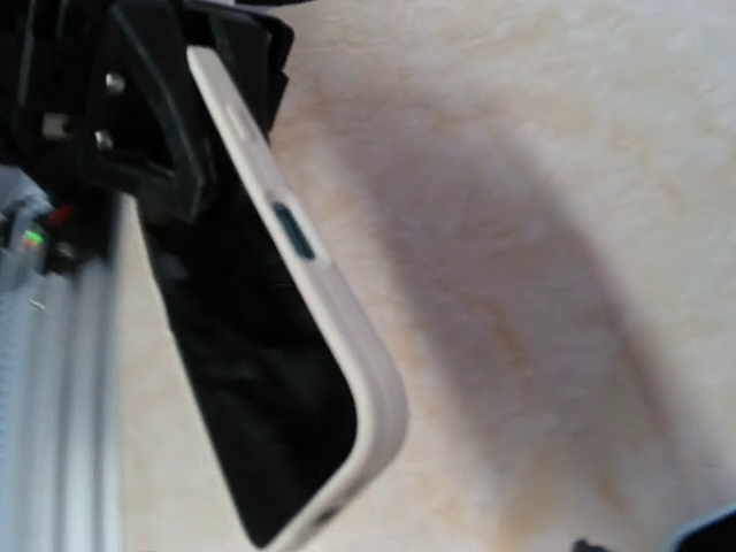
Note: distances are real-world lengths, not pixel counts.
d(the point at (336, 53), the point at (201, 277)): 38.6 cm
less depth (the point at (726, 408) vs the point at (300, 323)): The point at (300, 323)
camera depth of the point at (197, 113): 15.9 cm
